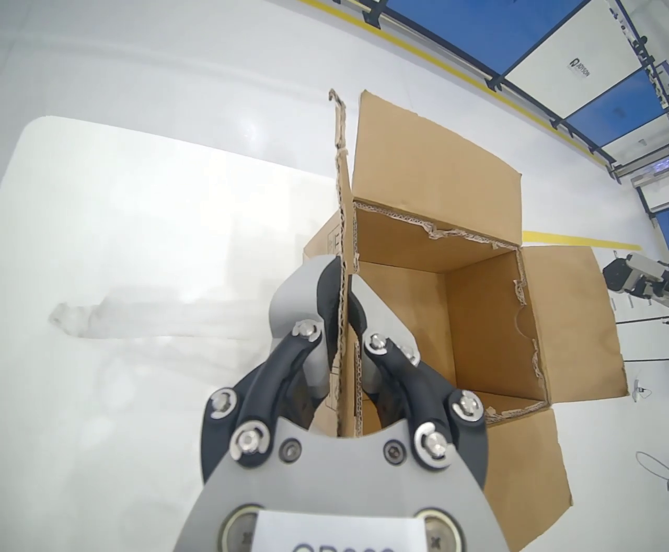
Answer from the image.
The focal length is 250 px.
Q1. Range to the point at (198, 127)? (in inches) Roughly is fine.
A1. The camera is 39 in from the point at (198, 127).

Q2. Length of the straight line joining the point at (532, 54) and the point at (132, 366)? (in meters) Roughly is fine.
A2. Around 3.48 m.

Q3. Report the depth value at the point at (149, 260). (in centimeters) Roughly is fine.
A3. It's 30 cm away.

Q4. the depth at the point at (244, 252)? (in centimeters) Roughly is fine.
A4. It's roughly 36 cm from the lens.

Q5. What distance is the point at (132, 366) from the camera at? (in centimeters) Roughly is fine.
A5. The camera is 27 cm from the point at (132, 366).

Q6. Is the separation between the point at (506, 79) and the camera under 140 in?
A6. yes

